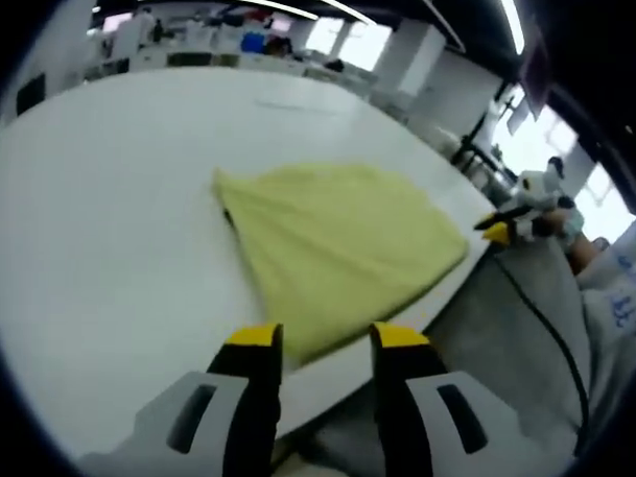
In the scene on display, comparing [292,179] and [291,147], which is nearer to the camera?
[292,179]

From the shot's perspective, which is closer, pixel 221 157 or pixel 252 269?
pixel 252 269

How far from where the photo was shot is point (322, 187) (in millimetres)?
293

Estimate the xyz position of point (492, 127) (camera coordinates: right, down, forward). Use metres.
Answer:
(0.886, -0.559, 0.759)

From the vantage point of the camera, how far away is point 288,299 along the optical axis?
173mm

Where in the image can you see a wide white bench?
[97, 238]

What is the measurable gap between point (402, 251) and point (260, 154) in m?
0.243

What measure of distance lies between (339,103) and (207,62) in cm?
273.5

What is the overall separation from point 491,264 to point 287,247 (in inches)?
15.00

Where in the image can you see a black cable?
(550, 329)

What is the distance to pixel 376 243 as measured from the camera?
0.253 metres

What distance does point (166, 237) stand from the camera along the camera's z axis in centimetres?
16.9

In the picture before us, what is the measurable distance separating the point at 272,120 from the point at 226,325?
0.413 meters

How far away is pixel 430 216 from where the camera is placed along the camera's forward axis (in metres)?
0.350

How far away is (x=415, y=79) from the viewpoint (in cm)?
320.0

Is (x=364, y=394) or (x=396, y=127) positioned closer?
(x=364, y=394)

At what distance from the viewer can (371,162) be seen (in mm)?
433

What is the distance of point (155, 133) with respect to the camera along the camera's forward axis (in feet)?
0.859

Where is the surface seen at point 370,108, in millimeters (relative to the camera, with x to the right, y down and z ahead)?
(251, -634, 924)
